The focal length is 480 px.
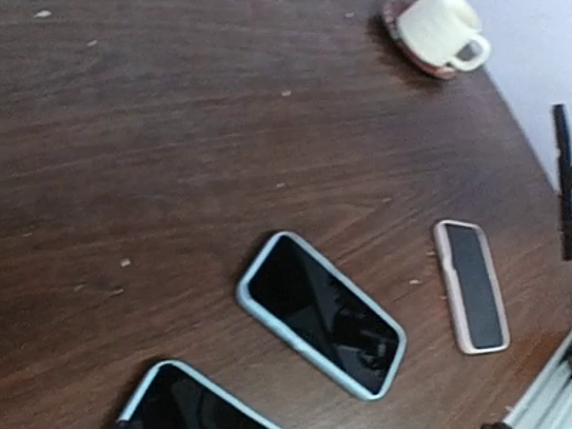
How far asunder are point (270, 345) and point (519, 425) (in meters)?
0.324

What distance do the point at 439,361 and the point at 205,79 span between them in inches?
13.83

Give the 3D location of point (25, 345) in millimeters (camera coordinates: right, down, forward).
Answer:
(-163, 81, 263)

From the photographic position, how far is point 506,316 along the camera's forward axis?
0.529m

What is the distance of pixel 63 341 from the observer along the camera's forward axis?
27.8cm

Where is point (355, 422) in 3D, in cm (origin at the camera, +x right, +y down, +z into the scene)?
(5.5, 16.8, 36.2)

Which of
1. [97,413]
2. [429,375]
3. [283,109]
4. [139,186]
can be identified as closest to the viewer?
[97,413]

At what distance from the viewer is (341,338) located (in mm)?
379

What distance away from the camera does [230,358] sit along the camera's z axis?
1.096ft

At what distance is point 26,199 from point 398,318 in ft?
1.089

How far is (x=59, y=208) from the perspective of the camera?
0.312 m

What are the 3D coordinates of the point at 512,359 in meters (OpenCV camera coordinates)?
(0.262, 0.171, 0.501)

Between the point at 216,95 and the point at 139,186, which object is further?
the point at 216,95

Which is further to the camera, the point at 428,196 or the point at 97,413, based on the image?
the point at 428,196

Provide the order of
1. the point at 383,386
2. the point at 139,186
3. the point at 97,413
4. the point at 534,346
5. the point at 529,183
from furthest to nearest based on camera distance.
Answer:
the point at 529,183 → the point at 534,346 → the point at 383,386 → the point at 139,186 → the point at 97,413

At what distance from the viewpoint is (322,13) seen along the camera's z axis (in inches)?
23.28

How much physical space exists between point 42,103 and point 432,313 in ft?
1.326

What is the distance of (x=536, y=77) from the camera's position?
0.801m

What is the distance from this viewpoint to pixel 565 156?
1.374ft

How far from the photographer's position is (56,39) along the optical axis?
36.4 centimetres

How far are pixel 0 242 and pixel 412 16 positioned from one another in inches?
23.63

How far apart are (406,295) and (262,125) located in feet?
0.703

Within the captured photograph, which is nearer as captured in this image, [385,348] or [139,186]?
[139,186]
